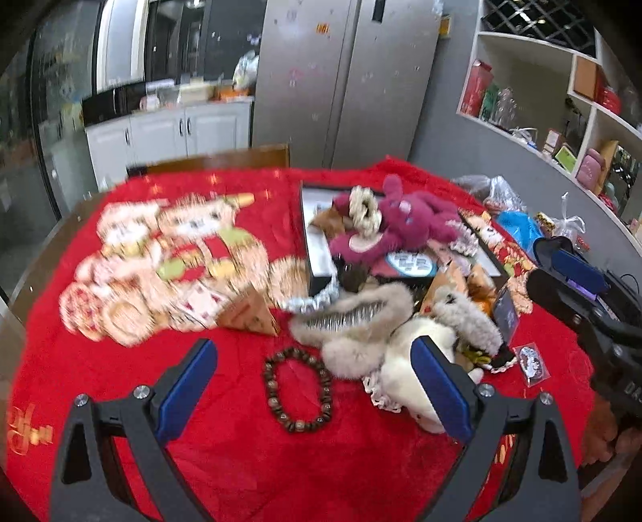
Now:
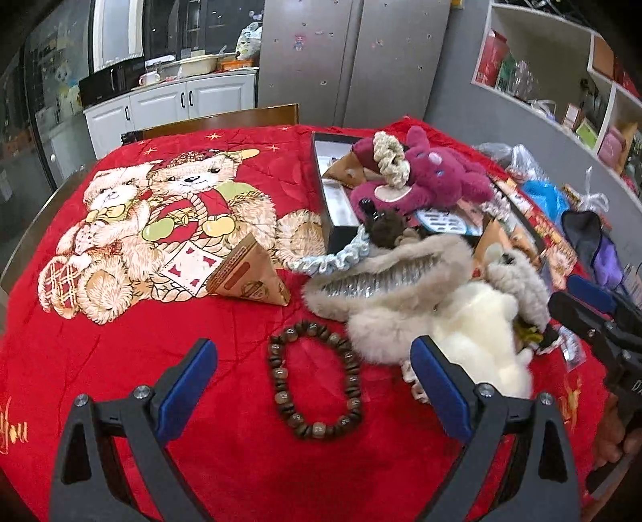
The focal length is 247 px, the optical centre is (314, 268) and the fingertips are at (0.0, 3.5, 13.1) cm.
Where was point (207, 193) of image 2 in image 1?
[211, 238]
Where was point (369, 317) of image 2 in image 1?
[337, 344]
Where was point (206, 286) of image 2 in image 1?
[215, 320]
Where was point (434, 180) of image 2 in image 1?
[404, 226]
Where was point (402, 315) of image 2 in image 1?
[361, 344]
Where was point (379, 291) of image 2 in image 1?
[345, 325]
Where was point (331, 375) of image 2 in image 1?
[310, 386]
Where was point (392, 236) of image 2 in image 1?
[356, 284]
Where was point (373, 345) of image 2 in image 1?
[339, 365]
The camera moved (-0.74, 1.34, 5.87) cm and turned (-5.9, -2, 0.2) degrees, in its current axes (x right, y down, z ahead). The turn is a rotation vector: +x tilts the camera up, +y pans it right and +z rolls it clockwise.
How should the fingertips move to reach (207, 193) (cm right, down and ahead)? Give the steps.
In image 1: (211, 238)
Lens distortion: too large to triangulate
Depth ≈ 26.1 cm
Right of the camera ≈ -12.6 cm
Down from the camera ≈ -8.9 cm
From the fingertips = (right, down, depth) - fingertips = (-12.6, -8.9, 26.1) - (0.0, 3.5, 13.1) = (-12.6, -12.4, 13.0) cm
Would closing now pinch that exact spot? no
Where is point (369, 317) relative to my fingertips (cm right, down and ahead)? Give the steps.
In image 1: (337, 344)
Lens distortion: small
Corrected for the turn = (337, 344) rotated by (5.9, 2, -0.2) degrees = (345, 317)
Disparity in x = 345 - 369 = -24 px
Pixels from centre = 345 - 314 = 31 px
Depth = (focal length * move right - pixels from centre * move ahead) / disparity = (247 * (-0.74) - 31 * 5.87) / (-24) = (-182.78 - 181.97) / (-24) = -364.75 / (-24) = 15.2 cm
Right of the camera = (x - centre x) * depth / focal length = (369 - 314) * 15.2 / 247 = 3.4 cm
Down from the camera = (y - centre y) * depth / focal length = (317 - 268) * 15.2 / 247 = 3.0 cm
From the fingertips = (right, down, depth) - fingertips = (3.4, 3.0, 15.2) - (0.0, 3.5, 13.1) = (3.4, -0.5, 2.1) cm
Would closing now pinch that exact spot? no
